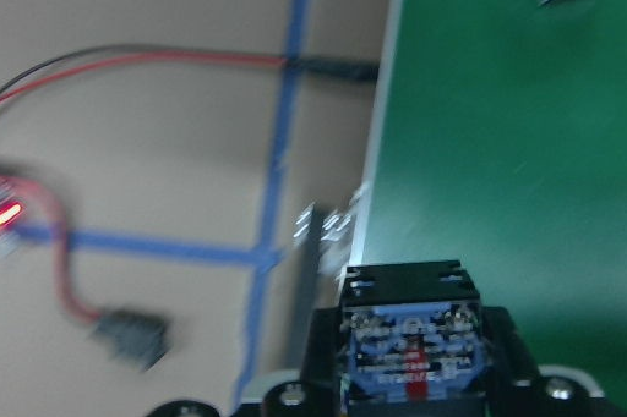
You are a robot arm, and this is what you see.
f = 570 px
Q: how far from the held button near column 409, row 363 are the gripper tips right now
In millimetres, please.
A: around 24 mm
